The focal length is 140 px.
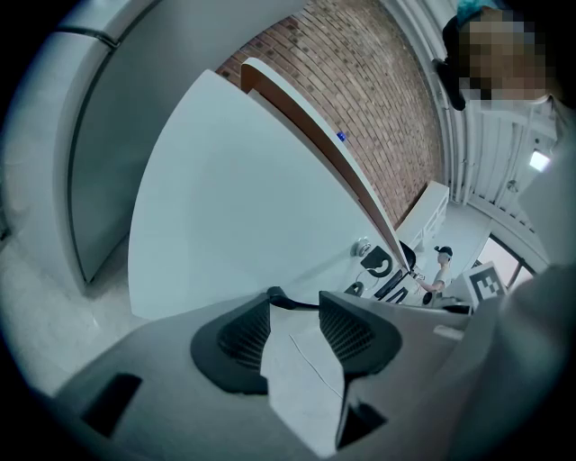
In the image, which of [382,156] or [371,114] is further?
[382,156]

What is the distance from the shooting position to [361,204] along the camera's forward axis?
1.156 feet

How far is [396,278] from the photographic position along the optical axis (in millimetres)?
1155

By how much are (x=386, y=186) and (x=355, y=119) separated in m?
0.696

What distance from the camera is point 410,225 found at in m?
1.303

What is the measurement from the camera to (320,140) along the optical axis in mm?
197

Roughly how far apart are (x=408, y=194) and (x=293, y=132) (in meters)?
1.738

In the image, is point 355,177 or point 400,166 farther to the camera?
point 400,166

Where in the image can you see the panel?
(242, 206)

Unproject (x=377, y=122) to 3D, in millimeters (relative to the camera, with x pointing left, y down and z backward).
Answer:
(-631, -766, -752)

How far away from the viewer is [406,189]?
1224 millimetres

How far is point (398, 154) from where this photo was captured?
952 millimetres

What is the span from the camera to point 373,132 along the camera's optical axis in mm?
787

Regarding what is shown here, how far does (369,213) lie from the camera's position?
14.84 inches

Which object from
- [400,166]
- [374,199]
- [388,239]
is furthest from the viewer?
[400,166]

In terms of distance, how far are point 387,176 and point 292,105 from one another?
1.279 meters

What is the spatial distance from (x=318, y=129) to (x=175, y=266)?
271 millimetres

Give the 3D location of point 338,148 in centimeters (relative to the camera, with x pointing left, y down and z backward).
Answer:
(-7.1, -11.8, -18.1)
